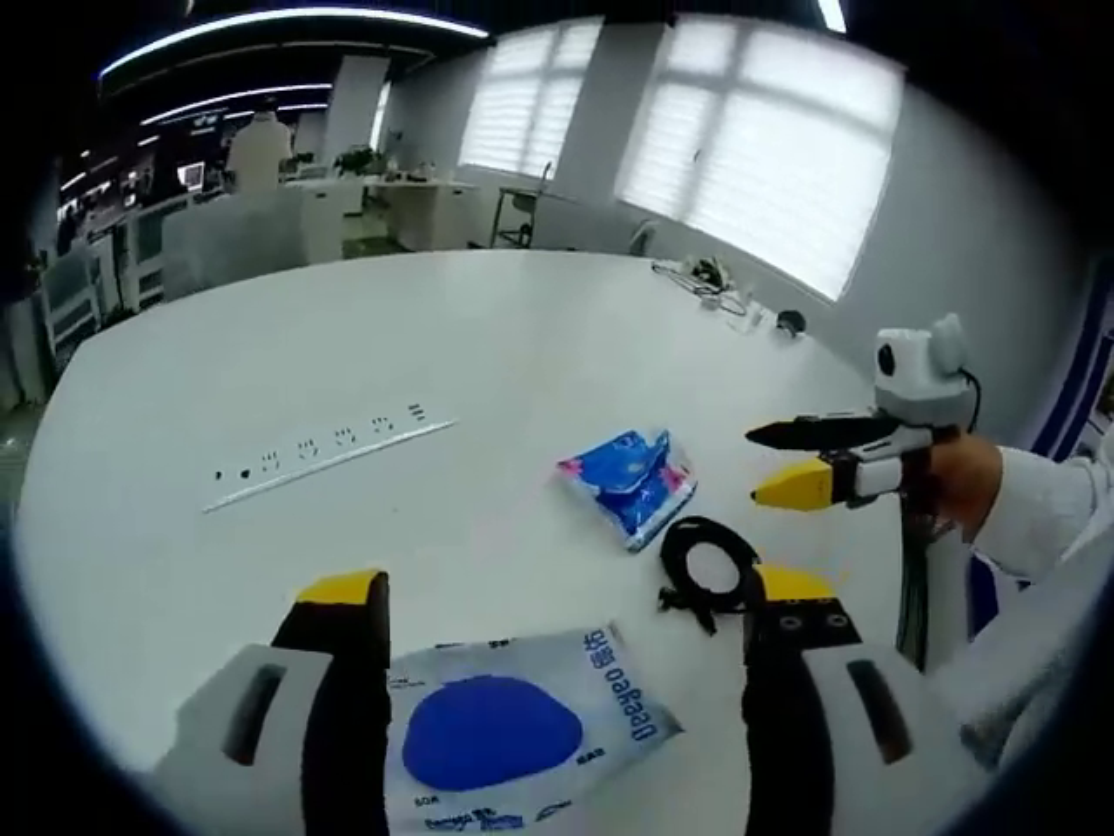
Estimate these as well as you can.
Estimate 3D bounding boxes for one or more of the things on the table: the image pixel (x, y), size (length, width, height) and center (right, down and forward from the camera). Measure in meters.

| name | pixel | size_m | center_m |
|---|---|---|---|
| white and blue package | [639, 481] | [0.143, 0.110, 0.034] | [0.081, 0.057, 0.361] |

